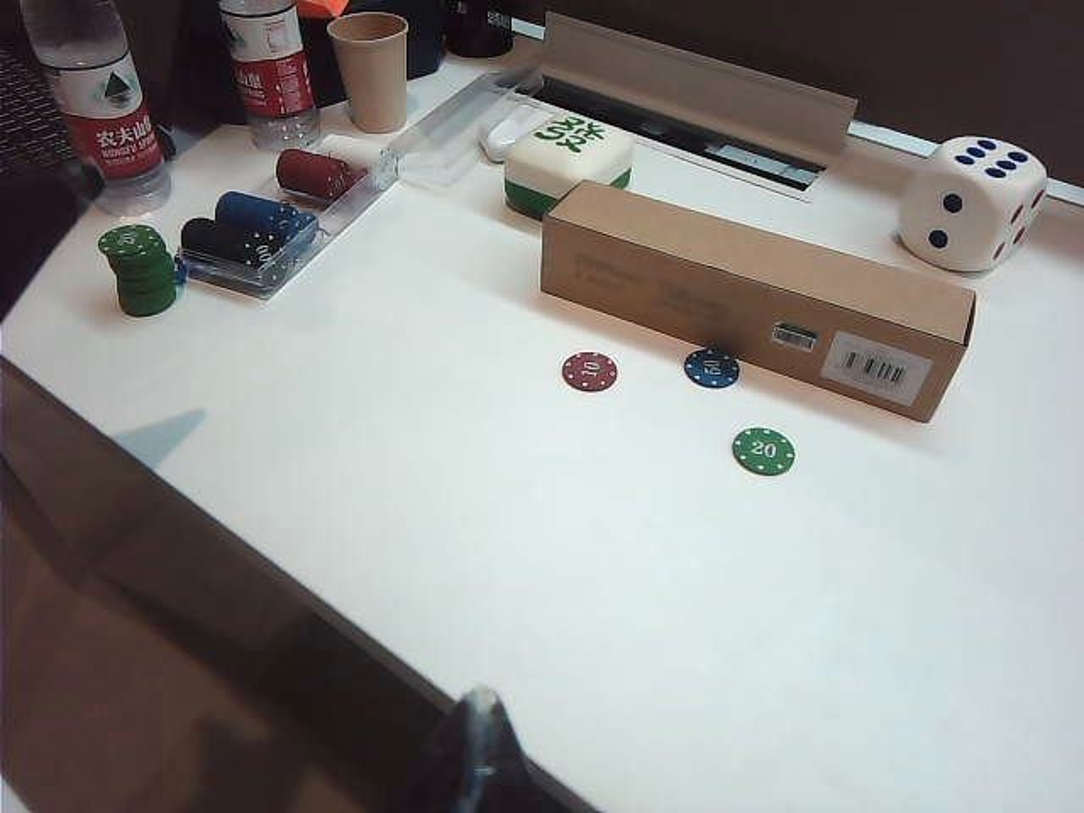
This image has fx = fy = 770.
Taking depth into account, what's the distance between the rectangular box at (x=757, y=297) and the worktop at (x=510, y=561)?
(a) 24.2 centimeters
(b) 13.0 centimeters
(a) 24.2 centimeters
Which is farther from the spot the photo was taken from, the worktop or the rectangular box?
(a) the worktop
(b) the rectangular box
(b) the rectangular box
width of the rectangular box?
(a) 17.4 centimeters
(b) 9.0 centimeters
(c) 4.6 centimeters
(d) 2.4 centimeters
(b) 9.0 centimeters
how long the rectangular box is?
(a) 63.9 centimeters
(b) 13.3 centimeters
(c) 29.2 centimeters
(c) 29.2 centimeters
